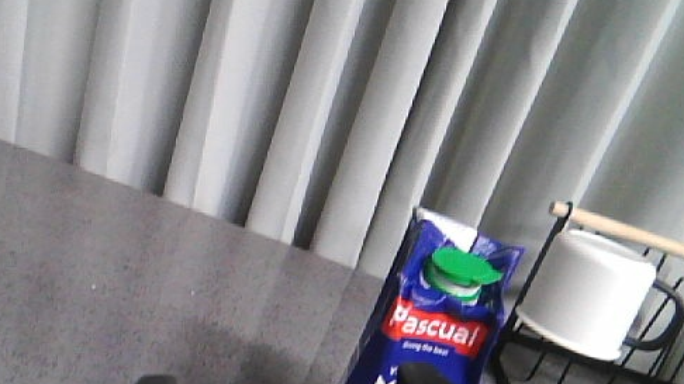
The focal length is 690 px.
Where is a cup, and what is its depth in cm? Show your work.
Location: (590, 286)
Edge pixels: (539, 270), (671, 336)
Size in the image = sqrt((671 - 539)^2 + (336 - 270)^2) = 148 px
Actual size: about 12.8 cm
Depth = focal length * actual size / size in the image = 690 * 12.8 / 148 = 59.7 cm
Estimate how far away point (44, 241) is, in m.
0.646
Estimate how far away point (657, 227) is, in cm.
73.6
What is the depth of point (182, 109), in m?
0.812
